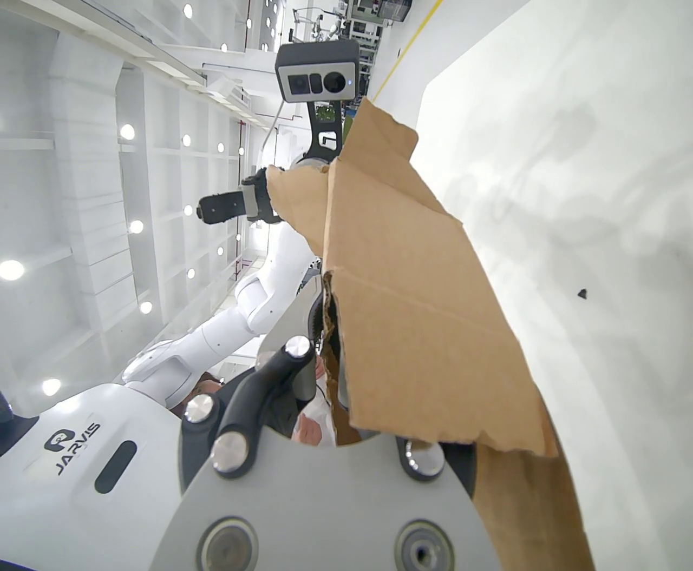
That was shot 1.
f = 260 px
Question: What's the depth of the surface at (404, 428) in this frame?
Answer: 0.06 m

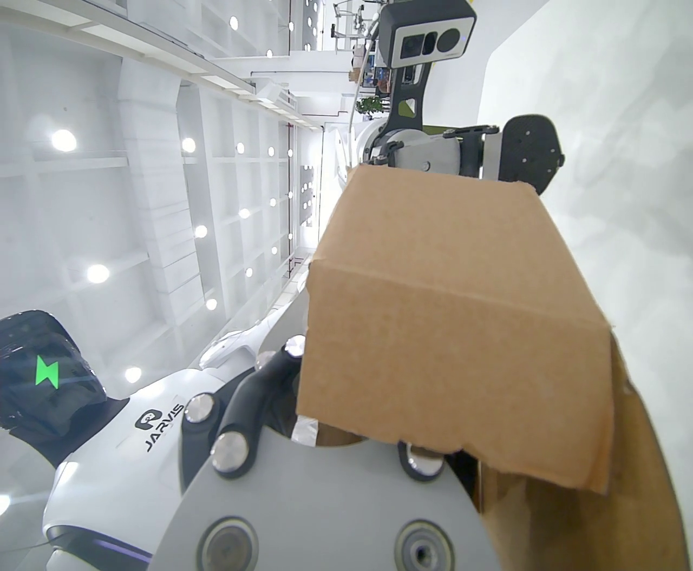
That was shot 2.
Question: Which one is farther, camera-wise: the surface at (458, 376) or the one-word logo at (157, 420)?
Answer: The one-word logo at (157, 420)

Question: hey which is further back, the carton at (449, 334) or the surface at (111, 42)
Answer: The surface at (111, 42)

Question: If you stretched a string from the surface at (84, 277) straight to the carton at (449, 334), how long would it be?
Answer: 4.80 m

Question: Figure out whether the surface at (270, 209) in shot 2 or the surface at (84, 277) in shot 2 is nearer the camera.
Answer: The surface at (84, 277) in shot 2

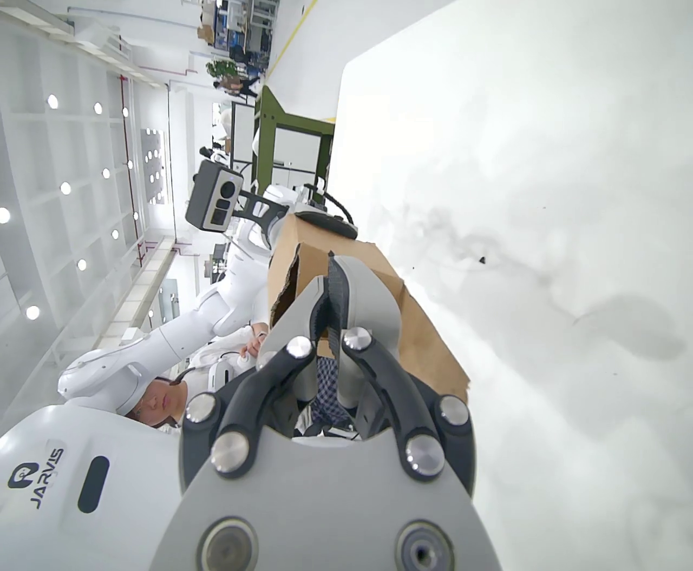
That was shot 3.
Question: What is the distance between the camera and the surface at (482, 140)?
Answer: 0.28 m

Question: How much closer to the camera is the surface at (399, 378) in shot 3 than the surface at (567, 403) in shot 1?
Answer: 0.12 m

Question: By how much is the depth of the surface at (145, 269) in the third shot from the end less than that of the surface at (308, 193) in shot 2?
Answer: 2.49 m

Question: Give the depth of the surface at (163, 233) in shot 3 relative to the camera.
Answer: 5.69 m

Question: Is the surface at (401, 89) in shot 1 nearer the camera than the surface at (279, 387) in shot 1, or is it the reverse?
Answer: The surface at (279, 387) in shot 1

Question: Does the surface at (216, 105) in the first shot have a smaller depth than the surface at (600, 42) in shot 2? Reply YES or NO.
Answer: NO

